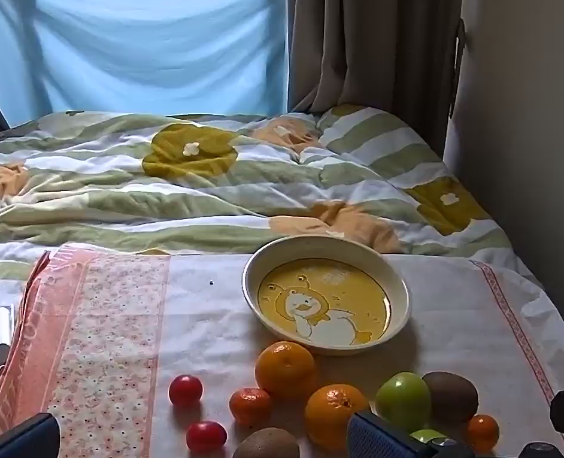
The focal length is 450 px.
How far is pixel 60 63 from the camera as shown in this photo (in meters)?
1.531

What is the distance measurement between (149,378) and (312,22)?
130.9 centimetres

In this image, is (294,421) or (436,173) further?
(436,173)

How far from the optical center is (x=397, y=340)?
1.654 feet

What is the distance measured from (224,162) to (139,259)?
59.6 cm

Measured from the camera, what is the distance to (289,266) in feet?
1.928

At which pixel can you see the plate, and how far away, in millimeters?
(398,282), 548 millimeters

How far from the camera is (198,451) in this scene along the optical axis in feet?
1.148

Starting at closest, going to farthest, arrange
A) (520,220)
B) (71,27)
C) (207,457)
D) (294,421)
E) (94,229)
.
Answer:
1. (207,457)
2. (294,421)
3. (94,229)
4. (520,220)
5. (71,27)

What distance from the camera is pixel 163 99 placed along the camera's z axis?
1683 millimetres

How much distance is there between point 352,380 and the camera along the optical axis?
1.476 ft

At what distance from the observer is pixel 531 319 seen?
55.0 centimetres

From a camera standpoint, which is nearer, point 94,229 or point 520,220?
point 94,229

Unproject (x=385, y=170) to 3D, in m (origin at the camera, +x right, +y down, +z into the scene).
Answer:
(0.310, -0.180, 1.303)

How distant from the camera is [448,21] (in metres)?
1.437

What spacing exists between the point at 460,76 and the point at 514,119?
1.194 ft

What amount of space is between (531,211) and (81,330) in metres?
1.237

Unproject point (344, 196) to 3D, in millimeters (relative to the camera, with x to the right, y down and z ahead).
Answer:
(156, -83, 1107)
